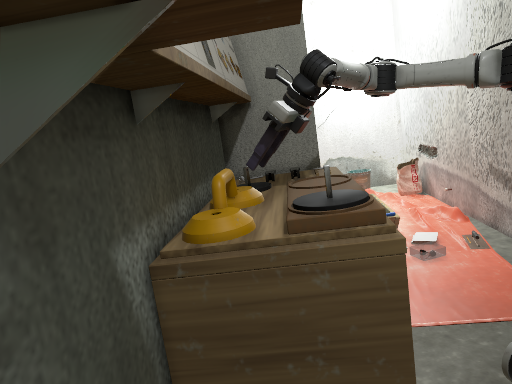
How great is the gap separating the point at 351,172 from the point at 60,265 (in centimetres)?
472.2

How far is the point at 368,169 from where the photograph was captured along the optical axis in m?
4.76

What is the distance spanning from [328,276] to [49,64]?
1.333 ft

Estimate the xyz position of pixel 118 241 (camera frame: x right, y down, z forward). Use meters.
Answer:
(-0.165, 0.060, 0.460)

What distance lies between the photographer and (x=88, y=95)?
43.3 centimetres

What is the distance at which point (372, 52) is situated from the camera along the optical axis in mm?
4662

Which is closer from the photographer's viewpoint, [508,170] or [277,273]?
[277,273]

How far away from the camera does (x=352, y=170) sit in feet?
15.93

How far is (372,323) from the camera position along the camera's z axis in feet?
1.69

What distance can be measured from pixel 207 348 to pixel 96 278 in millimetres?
217

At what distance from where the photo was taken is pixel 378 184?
4945mm

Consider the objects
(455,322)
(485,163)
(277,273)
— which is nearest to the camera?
(277,273)

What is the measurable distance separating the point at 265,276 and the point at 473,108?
2.96 metres

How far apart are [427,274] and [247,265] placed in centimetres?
201.7

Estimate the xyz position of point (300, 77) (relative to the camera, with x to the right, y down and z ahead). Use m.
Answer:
(0.094, -0.241, 0.803)

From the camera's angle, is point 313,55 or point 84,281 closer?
point 84,281

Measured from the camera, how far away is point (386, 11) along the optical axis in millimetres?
4566

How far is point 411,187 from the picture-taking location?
13.607 feet

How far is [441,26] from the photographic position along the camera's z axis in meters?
3.25

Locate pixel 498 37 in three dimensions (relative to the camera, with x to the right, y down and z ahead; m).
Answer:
(1.543, -0.983, 2.430)

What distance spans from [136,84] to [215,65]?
0.22 m

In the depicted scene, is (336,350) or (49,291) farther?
(336,350)

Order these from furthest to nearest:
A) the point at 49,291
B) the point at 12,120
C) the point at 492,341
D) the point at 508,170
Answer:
the point at 508,170, the point at 492,341, the point at 49,291, the point at 12,120
